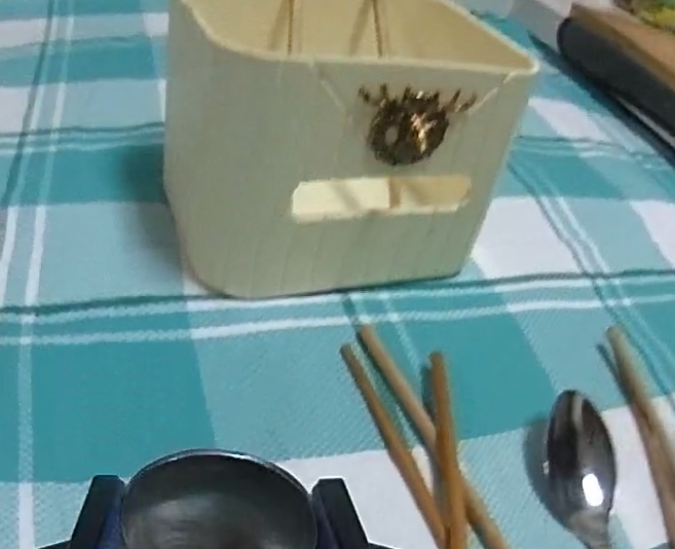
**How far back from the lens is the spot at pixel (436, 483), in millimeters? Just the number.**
244

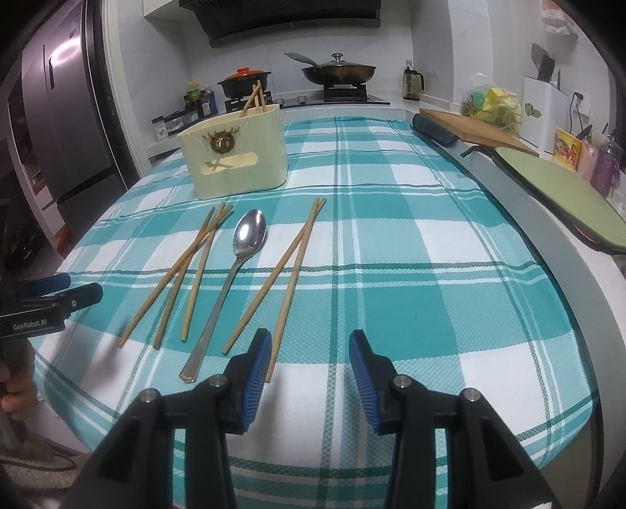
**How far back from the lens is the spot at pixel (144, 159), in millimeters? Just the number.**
757

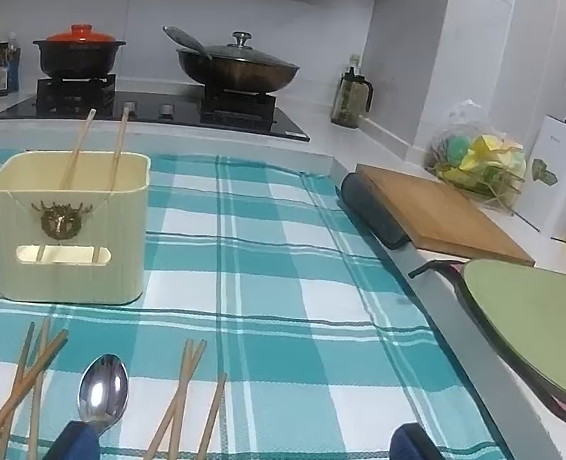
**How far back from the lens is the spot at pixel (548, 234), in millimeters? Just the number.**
810

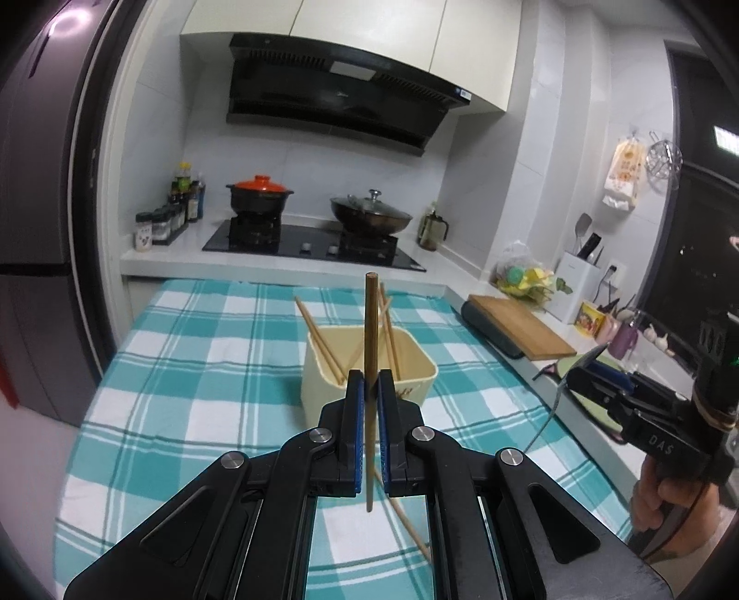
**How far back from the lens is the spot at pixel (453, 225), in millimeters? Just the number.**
1255

